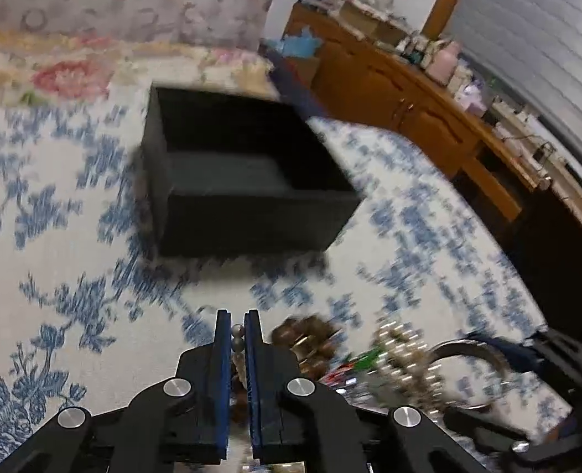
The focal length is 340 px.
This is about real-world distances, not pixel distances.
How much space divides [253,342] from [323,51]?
6.631 ft

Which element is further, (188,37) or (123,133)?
(188,37)

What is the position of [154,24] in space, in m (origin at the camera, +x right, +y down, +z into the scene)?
(-0.747, -1.245, 1.584)

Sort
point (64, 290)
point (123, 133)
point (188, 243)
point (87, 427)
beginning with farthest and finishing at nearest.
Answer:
point (123, 133) → point (188, 243) → point (64, 290) → point (87, 427)

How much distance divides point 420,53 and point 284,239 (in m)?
1.886

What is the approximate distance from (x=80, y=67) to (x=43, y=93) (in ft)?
0.700

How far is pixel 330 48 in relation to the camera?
1.735m

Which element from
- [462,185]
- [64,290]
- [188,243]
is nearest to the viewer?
[64,290]

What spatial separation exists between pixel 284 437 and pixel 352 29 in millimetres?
1958

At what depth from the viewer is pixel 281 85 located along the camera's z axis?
1208mm

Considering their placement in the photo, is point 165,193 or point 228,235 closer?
point 165,193

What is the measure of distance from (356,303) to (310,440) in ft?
0.575

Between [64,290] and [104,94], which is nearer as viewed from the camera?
[64,290]

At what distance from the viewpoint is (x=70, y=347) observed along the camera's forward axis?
5.39 inches

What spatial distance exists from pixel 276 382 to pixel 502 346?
0.178 metres

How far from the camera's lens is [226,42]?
1.892 metres

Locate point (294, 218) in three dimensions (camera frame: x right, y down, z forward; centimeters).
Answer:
(0.2, -1.1, 21.1)

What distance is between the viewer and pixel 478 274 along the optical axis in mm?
340

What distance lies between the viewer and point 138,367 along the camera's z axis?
148 millimetres

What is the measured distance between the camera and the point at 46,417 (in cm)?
10.9

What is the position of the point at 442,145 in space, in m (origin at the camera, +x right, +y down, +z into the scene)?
(0.660, -0.380, 1.327)

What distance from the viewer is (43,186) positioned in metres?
0.190

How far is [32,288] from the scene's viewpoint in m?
0.145
